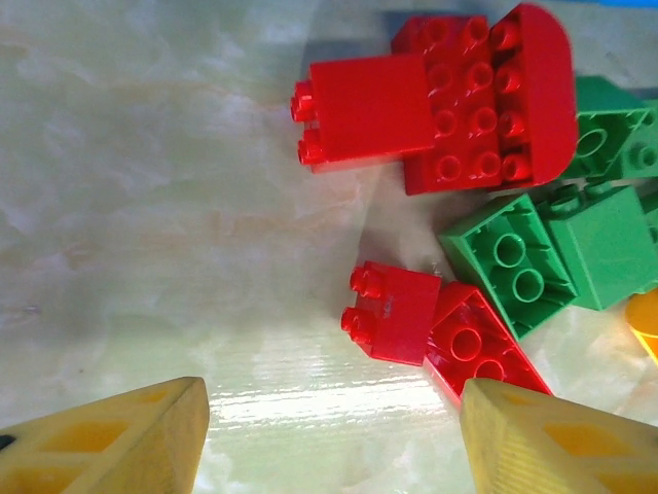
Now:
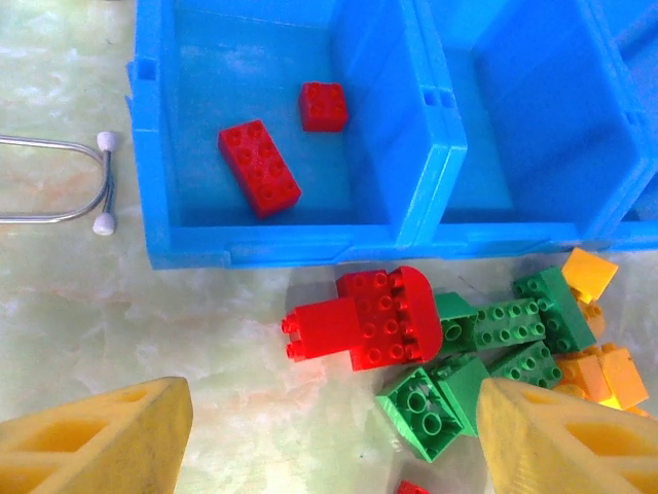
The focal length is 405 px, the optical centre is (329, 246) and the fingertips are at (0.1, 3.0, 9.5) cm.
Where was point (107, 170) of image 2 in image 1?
out of view
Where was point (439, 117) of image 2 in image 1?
out of view
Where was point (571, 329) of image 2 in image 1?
out of view
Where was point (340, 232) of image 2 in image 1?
out of view
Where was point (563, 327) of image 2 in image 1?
out of view
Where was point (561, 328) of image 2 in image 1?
out of view
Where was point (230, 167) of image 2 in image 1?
out of view
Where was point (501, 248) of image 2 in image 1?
out of view
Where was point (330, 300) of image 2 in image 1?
[380, 57]
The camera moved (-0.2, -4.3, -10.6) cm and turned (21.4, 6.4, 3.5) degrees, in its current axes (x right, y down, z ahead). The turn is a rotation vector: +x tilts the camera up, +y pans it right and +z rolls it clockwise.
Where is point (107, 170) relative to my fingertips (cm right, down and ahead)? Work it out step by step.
Same point in image 1: out of view, so can't triangulate
Depth by eye ≈ 25.8 cm
Right of the camera ≈ -14.3 cm
Down from the camera ≈ -4.9 cm
From the fingertips = (right, down, depth) − fingertips = (-14.3, -4.9, 25.8) − (0.1, 3.0, 9.5) = (-14.4, -7.9, 16.3) cm
Between the fingers? no
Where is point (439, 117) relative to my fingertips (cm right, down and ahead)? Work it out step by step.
Same point in image 1: out of view, so can't triangulate
Depth by eye ≈ 21.6 cm
Right of the camera = (x − centre x) × depth / focal length = (439 − 329) × 21.6 / 405 = 5.9 cm
Down from the camera = (y − centre y) × depth / focal length = (117 − 246) × 21.6 / 405 = -6.9 cm
From the fingertips = (right, down, depth) − fingertips = (5.9, -6.9, 21.6) − (0.1, 3.0, 9.5) = (5.8, -9.9, 12.1) cm
Between the fingers? no
